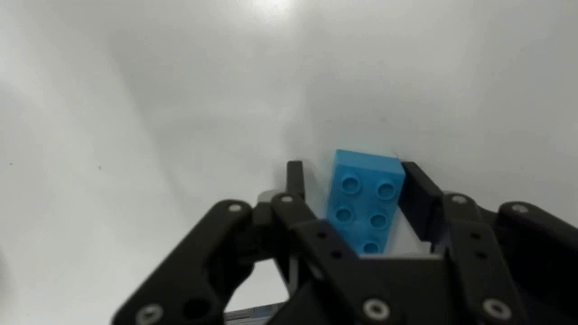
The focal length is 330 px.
Of the spot at pixel 169,120 and the spot at pixel 290,261, is the latter farther from the camera?
Nope

whether the spot at pixel 420,72 is farther from the viewer than the spot at pixel 306,156
Nope

Estimate how far from the lens the blue Duplo-style brick at 361,203 is. (in centimetres)
15.6 centimetres

Which has the lower depth value, the spot at pixel 255,202 or the spot at pixel 404,192?
The spot at pixel 404,192

Checking: how far is the spot at pixel 546,146 from my camera right now in centimetres?
15.6 centimetres

Length of the straight line joining the spot at pixel 420,72 and the blue Duplo-style brick at 361,203 in centimetres?
6.6 centimetres

Please compute the straight-line distance between the spot at pixel 404,192 and the spot at pixel 169,120. (in centimetres)
12.5 centimetres

